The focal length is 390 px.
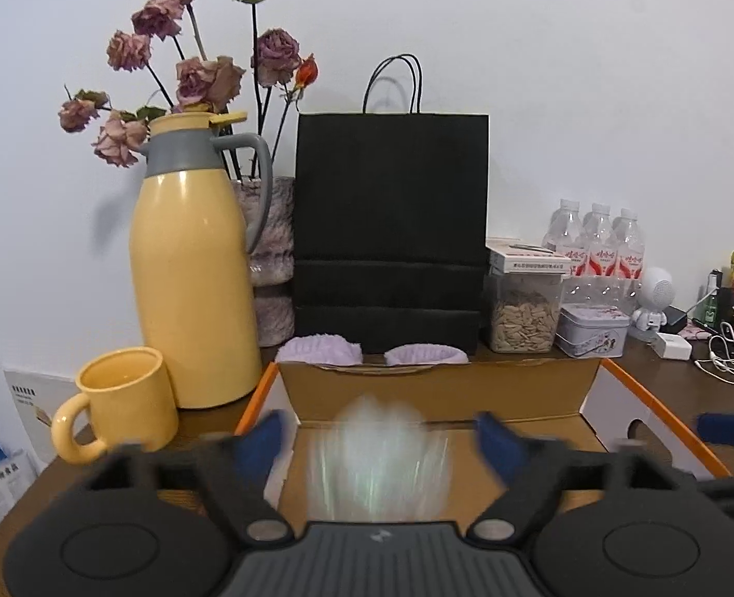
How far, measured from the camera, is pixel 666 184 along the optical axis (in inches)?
20.83

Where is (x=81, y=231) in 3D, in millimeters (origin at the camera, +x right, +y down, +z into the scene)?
(-577, -147, 615)

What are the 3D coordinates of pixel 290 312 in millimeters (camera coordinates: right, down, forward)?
(-109, 19, 546)

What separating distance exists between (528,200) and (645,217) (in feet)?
0.79

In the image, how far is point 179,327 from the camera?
13.84 inches

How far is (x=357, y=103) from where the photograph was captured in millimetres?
540

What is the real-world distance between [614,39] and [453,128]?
0.42 m

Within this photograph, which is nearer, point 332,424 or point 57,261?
point 332,424

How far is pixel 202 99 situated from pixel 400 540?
453 millimetres

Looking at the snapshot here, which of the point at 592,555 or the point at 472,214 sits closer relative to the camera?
the point at 592,555

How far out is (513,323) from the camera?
0.50 metres

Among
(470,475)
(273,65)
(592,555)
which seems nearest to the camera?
(592,555)

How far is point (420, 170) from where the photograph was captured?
463mm

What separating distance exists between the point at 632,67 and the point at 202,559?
805 millimetres

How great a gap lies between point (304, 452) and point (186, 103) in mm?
392

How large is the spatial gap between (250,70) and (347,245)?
0.35 m

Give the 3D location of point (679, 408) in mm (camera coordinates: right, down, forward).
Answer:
(380, 127, 339)

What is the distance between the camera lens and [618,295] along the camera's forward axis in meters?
0.55

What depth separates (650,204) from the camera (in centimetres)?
54.3

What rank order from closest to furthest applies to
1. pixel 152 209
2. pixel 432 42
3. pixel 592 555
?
1. pixel 592 555
2. pixel 152 209
3. pixel 432 42

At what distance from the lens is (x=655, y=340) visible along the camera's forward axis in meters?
0.50

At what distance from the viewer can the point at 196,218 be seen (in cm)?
34.4
